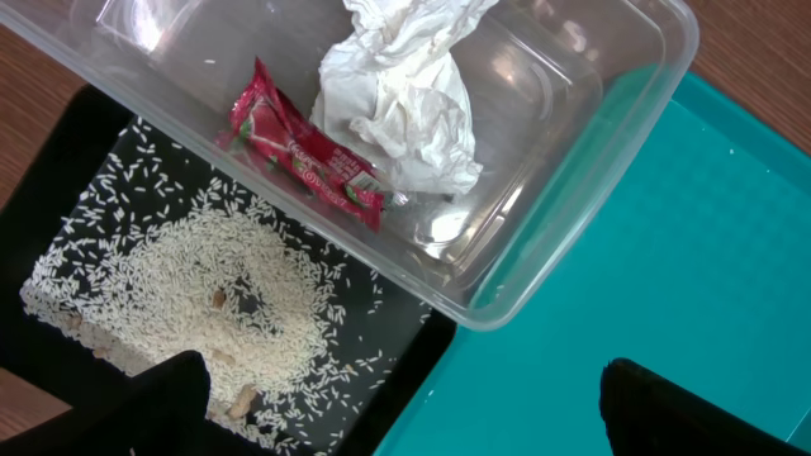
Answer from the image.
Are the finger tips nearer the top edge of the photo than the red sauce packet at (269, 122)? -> No
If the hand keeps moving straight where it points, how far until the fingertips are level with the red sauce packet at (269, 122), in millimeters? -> Approximately 184 mm
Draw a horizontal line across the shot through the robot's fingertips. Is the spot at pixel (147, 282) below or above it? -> Above
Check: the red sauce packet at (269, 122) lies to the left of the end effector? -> Yes
